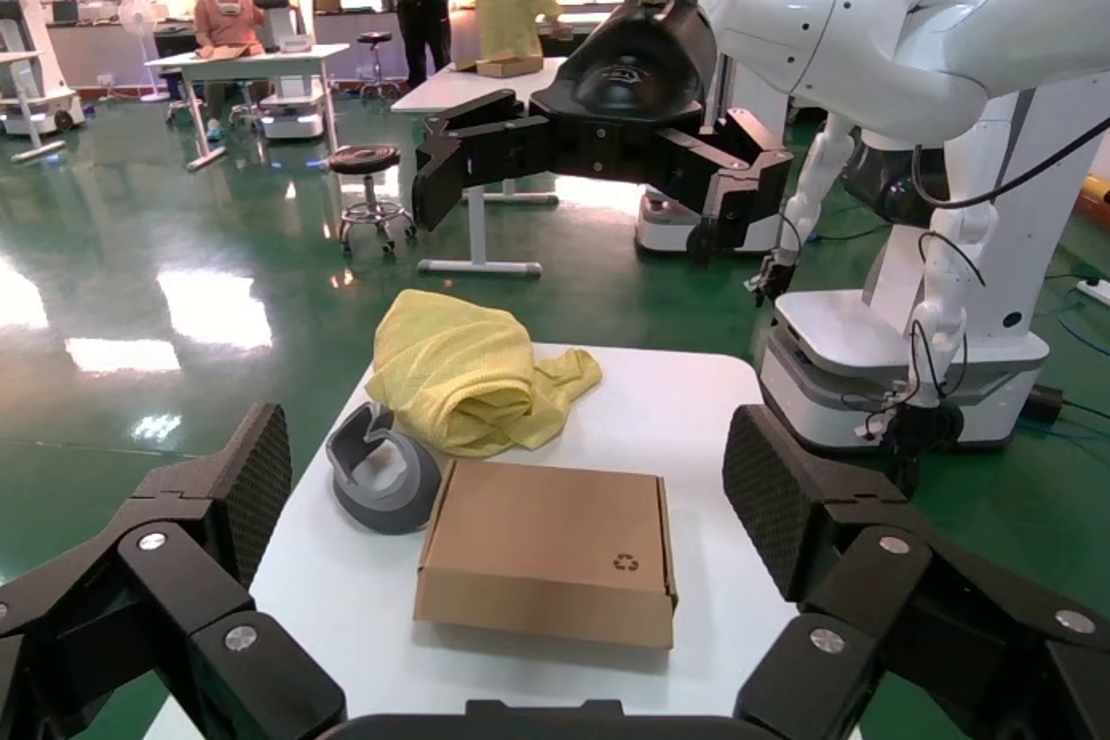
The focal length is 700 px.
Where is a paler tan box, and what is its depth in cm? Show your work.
Pixel: (548, 544)
Endpoints: (427, 541), (670, 563)
Size in pixels = sqrt((670 - 427)**2 + (563 - 541)**2) = 244 px
Physical size ~ 23.3 cm
Distance from the camera = focal length * physical size / size in pixels = 700 * 23.3 / 244 = 66.8 cm
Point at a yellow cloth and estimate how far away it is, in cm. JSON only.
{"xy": [478, 374], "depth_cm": 93.1}
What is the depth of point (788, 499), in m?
0.128
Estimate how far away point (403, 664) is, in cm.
60.6
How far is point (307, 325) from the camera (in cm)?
298.5
